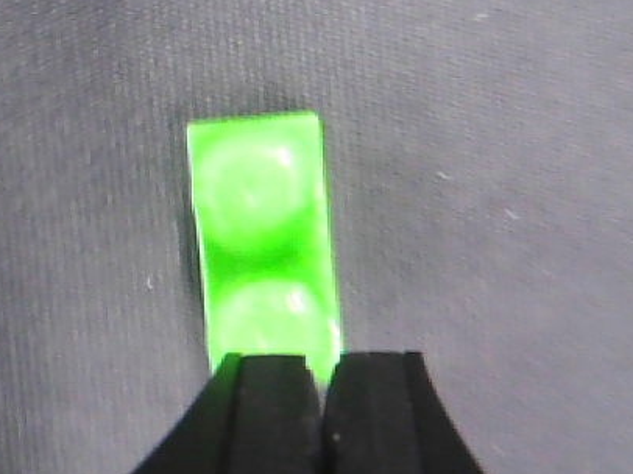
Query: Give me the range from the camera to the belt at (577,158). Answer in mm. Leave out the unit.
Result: 199
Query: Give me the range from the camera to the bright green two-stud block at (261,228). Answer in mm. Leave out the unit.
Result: 170
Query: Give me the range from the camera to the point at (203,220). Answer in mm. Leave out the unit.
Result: 173
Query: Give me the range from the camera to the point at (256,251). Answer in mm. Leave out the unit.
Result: 170
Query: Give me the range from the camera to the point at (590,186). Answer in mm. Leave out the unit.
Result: 201
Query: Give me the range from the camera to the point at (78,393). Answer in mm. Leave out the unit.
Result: 213
